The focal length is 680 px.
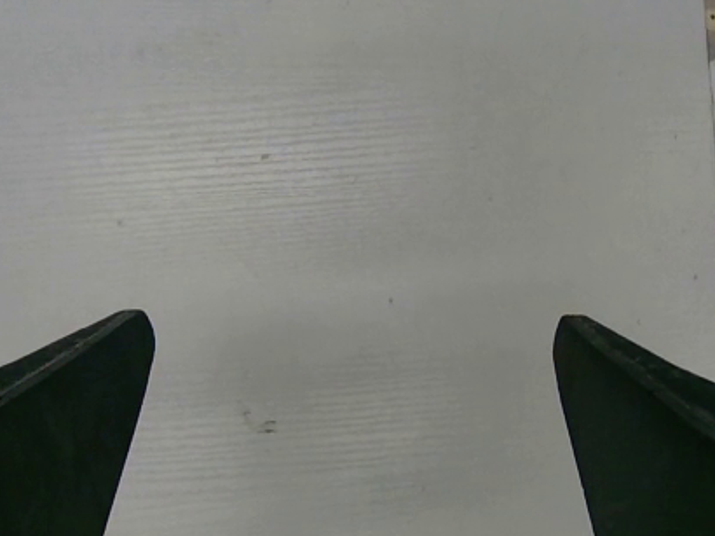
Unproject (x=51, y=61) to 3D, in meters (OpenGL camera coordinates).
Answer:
(-0.143, 0.096, -0.318)

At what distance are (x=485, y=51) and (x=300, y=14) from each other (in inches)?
3.67

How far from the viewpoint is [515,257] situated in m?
0.340

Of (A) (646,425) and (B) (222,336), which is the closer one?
(A) (646,425)

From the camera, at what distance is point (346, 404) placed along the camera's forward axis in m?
0.335

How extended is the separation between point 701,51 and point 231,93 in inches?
9.60

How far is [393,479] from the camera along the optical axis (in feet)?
1.109

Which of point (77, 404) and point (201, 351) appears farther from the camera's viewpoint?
point (201, 351)

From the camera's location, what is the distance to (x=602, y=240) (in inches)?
13.55

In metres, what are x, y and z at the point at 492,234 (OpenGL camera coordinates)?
(0.068, 0.017, -0.339)

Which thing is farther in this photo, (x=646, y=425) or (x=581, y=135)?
(x=581, y=135)

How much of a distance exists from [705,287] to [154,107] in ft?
0.959

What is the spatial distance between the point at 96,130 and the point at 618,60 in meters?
0.261

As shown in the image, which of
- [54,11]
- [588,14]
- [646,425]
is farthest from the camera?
[588,14]

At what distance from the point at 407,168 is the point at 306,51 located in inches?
2.95

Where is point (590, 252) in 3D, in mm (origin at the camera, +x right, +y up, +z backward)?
(119, 8, -344)

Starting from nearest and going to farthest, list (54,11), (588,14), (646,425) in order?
(646,425)
(54,11)
(588,14)

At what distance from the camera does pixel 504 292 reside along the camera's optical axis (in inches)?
13.40

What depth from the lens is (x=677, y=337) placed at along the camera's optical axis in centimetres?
34.9

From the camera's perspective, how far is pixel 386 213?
0.334m

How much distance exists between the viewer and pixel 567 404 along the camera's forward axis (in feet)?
0.461

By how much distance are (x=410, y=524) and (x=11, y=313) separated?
0.708ft

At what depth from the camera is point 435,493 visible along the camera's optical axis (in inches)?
13.39
